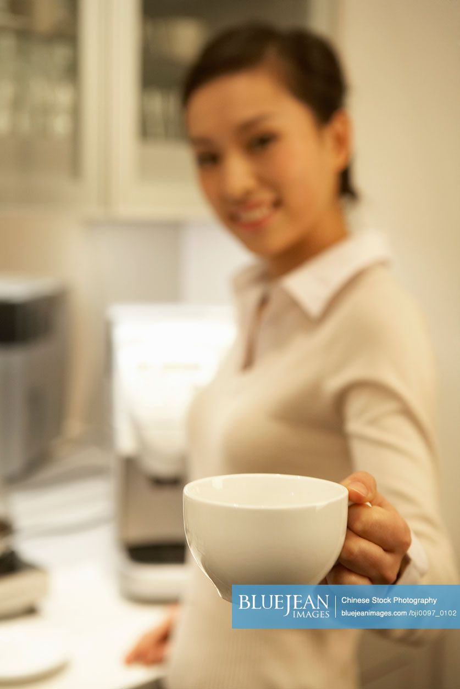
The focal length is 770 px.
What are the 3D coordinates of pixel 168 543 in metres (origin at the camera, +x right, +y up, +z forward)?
(-0.07, -0.22, 0.83)

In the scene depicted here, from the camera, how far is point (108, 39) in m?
1.00

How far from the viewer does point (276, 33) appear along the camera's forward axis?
54 centimetres

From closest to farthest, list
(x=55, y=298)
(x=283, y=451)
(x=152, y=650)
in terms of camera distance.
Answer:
(x=283, y=451) → (x=152, y=650) → (x=55, y=298)

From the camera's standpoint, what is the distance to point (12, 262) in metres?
1.33

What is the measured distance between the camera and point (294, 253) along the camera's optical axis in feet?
1.73

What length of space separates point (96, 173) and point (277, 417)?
0.67 meters

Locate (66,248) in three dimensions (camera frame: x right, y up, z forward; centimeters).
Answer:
(-29, 17, 137)

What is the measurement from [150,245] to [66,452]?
414mm

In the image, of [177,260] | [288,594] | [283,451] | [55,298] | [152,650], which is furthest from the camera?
[177,260]

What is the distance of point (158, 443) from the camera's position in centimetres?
75

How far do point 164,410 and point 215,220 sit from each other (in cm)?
48

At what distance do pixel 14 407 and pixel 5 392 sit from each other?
0.03 metres

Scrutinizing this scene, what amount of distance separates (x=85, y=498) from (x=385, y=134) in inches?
31.9

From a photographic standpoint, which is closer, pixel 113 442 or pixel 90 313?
pixel 113 442

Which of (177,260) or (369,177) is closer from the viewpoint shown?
(369,177)

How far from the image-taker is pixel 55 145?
101 centimetres

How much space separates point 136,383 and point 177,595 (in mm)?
218

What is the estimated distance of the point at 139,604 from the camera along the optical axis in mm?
768

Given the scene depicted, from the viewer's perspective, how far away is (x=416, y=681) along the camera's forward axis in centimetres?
36

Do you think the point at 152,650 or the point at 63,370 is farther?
the point at 63,370

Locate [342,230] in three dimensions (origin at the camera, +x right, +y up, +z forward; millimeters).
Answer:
(75, 77, 516)

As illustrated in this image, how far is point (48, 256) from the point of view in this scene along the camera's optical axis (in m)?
1.35
